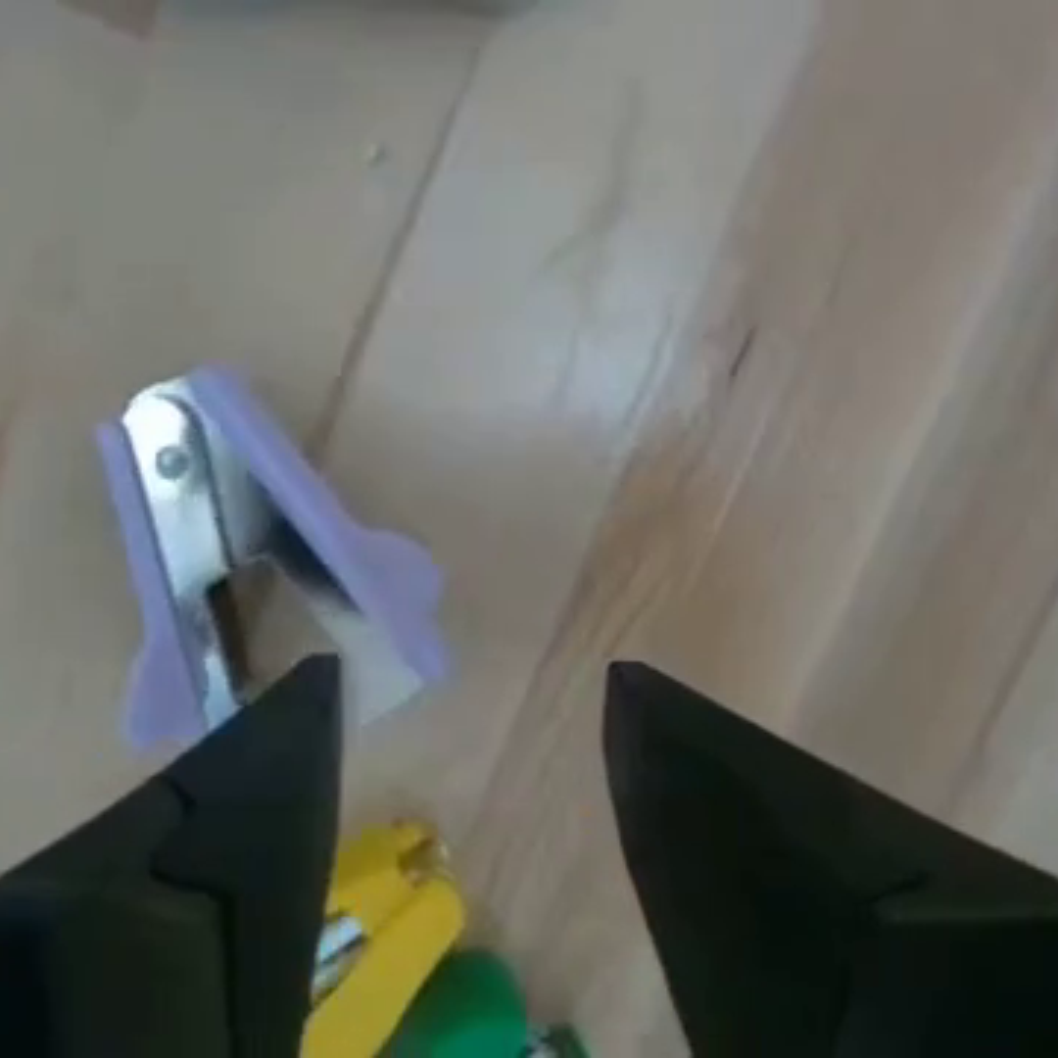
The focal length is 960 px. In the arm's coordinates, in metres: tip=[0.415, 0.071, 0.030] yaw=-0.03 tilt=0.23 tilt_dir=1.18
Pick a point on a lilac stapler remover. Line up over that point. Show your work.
Lilac stapler remover: at (236, 562)
Going straight down, the gripper lands at: (438, 620)
Offset right in the image ≈ -0.029 m
Offset up in the image ≈ 0.009 m
Image right, in the arm's axes = (cos(yaw), sin(yaw)) = (cos(-0.03), sin(-0.03)) = (1.000, -0.030)
Image up, in the arm's axes = (-sin(yaw), cos(yaw)) = (0.030, 1.000)
Move = offset right * image right + offset up * image up = -0.029 * (1.000, -0.030) + 0.009 * (0.030, 1.000) = (-0.029, 0.010) m
Goal = tip + move = (0.415, 0.071) + (-0.029, 0.010) = (0.386, 0.081) m
Length of the move = sqrt((-0.029)^2 + 0.010^2) = 0.031 m
Already lined up (within 0.02 m)? 0.031 >= 0.02, so no
